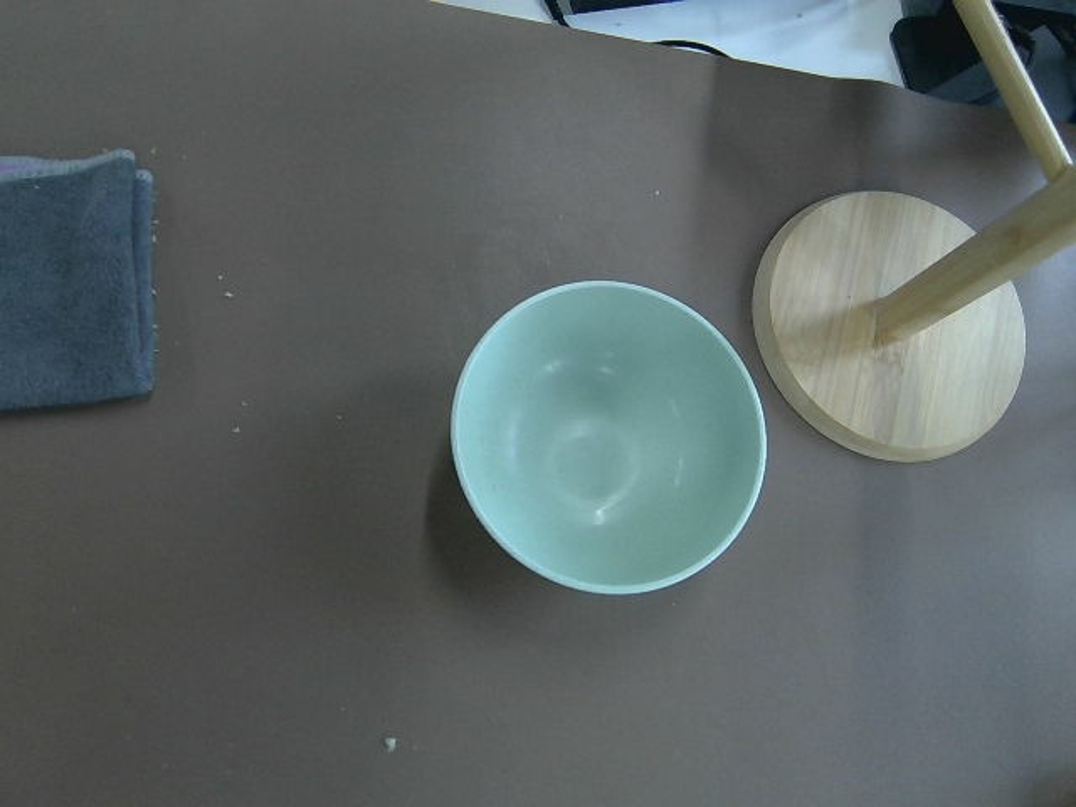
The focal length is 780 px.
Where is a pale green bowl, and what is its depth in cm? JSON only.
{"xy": [611, 429], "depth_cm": 37.2}
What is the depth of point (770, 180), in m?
0.44
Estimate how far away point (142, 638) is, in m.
0.34
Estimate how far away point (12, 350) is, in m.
0.35
